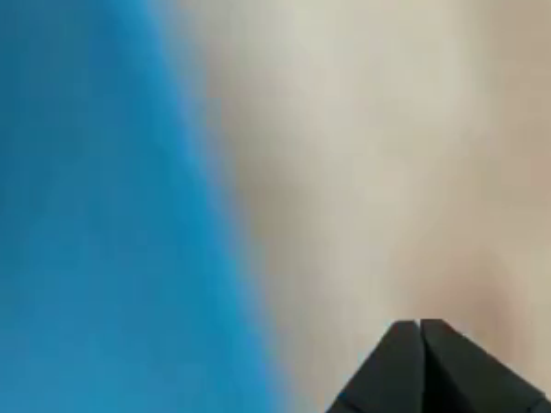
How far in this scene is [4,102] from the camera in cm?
18.2

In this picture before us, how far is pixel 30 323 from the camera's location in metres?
0.19

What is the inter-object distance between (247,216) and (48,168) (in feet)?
0.20

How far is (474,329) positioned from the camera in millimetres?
224

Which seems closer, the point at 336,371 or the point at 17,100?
the point at 17,100

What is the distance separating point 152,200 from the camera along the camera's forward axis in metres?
0.19

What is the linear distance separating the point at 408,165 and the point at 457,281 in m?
0.05

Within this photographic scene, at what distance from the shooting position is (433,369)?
83 millimetres

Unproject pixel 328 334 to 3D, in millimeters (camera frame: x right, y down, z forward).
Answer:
(19, 46, 212)

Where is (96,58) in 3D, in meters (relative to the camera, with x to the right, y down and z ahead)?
(-0.051, -0.043, 0.185)

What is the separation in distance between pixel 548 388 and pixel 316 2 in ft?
0.58

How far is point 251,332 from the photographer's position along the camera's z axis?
0.670 feet

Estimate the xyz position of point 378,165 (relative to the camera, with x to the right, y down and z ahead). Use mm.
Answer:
(36, -14, 208)

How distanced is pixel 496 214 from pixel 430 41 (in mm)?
68

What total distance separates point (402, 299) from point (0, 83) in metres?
0.14

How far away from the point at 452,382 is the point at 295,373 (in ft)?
0.46

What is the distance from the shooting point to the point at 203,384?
0.20m

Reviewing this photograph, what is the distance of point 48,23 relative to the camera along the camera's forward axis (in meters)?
0.18

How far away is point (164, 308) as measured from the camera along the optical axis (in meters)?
0.20
